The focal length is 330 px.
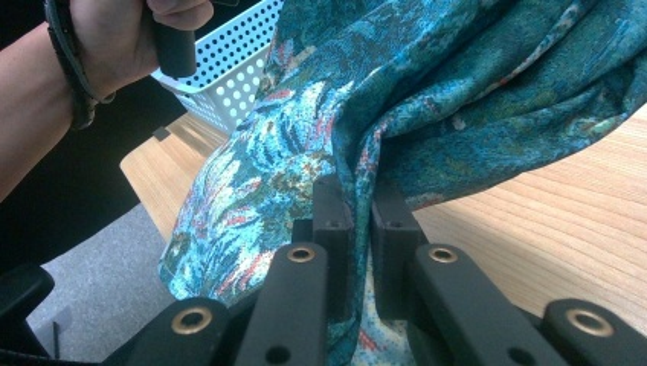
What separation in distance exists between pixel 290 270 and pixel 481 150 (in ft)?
0.251

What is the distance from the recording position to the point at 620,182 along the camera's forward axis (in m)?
0.212

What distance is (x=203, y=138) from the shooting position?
468 mm

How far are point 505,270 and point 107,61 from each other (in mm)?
276

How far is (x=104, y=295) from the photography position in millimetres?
1263

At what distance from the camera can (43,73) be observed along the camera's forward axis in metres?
0.193

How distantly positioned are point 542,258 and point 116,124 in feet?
3.693

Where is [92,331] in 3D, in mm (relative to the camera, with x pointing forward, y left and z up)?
(1154, 808, -524)

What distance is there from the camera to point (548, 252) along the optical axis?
0.645 feet

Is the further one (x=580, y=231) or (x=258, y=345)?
(x=580, y=231)

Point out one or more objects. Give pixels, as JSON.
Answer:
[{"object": "cloth", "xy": [428, 84]}, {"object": "basket", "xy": [231, 69]}]

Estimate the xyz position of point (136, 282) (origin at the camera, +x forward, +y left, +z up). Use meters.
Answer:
(1.241, 0.701, -0.378)

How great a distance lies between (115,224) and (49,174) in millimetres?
651

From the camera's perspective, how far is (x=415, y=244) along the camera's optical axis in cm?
7.7

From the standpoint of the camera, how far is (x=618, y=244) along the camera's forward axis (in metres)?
0.187

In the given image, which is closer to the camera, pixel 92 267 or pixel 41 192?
pixel 41 192

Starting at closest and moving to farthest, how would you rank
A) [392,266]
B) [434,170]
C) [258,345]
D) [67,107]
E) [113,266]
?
[258,345]
[392,266]
[434,170]
[67,107]
[113,266]

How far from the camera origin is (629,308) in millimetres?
166
